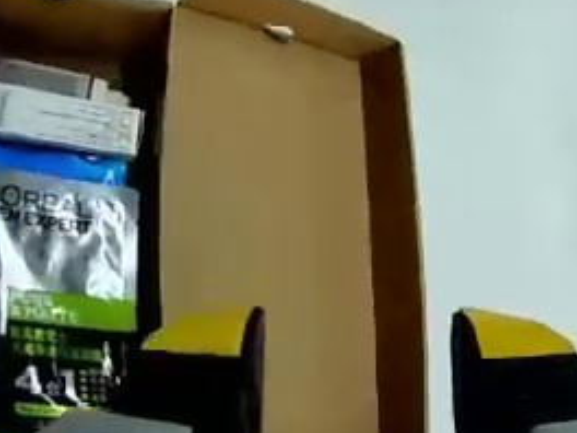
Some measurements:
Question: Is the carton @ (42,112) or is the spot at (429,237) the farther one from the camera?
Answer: The spot at (429,237), I'd say.

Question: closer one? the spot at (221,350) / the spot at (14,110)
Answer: The spot at (221,350), it seems.

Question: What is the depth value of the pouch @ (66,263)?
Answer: Its depth is about 23.7 centimetres.

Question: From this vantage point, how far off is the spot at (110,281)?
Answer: About 24.8 centimetres.

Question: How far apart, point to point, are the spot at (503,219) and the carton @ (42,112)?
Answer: They're about 45.2 centimetres apart.

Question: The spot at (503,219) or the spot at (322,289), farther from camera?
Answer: My answer is the spot at (503,219).

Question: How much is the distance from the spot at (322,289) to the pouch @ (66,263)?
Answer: Estimated: 15.5 centimetres.

